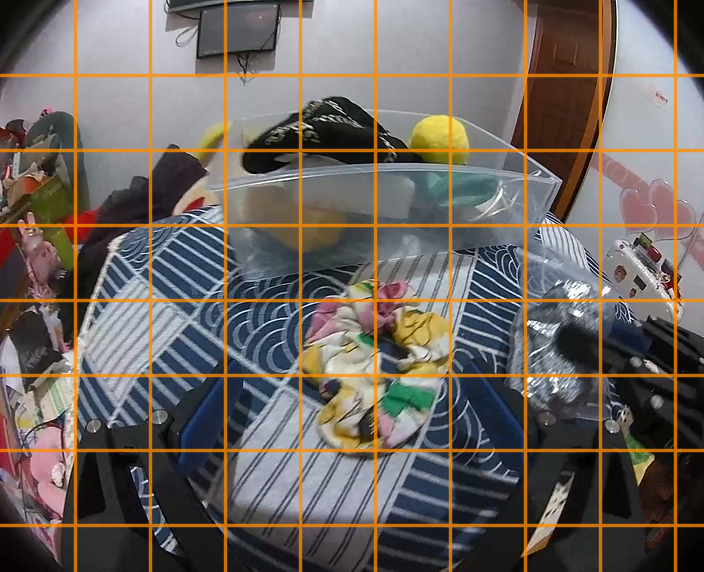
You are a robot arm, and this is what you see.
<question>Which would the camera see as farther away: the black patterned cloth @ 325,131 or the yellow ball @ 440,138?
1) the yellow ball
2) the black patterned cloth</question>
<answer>1</answer>
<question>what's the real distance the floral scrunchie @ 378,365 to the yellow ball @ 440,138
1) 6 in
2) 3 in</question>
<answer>1</answer>
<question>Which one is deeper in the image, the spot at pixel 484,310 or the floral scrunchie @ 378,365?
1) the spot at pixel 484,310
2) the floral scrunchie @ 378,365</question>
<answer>1</answer>
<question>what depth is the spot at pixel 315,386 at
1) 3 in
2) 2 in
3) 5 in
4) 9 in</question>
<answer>3</answer>
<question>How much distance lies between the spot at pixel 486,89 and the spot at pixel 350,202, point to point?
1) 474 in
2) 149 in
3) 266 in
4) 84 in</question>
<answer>4</answer>
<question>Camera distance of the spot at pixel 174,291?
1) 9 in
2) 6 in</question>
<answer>2</answer>
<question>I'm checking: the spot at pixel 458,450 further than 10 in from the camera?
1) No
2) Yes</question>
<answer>1</answer>
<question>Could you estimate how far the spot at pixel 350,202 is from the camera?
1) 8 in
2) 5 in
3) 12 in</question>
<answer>2</answer>
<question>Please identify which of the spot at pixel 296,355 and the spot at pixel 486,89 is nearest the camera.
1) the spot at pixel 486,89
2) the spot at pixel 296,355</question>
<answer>2</answer>
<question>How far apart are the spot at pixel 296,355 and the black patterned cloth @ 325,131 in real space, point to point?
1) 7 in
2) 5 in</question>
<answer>2</answer>
